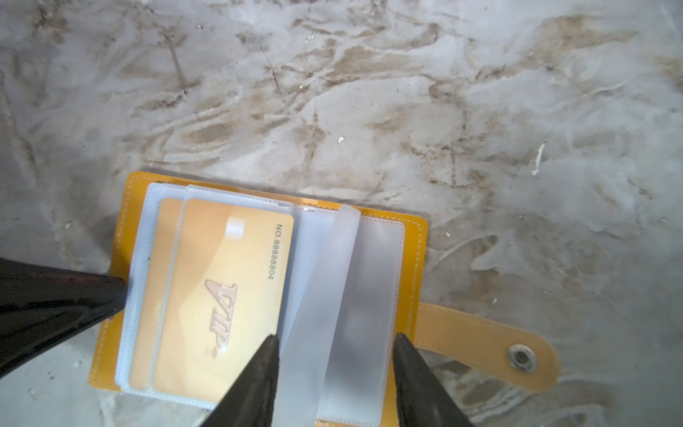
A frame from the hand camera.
Distance from point (373, 39) to the loose translucent sleeve at pixel (321, 281)? [mm] Answer: About 129 millimetres.
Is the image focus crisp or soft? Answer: Soft
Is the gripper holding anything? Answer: No, its two dark jaws are apart over the open card holder.
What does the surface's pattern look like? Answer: Marble
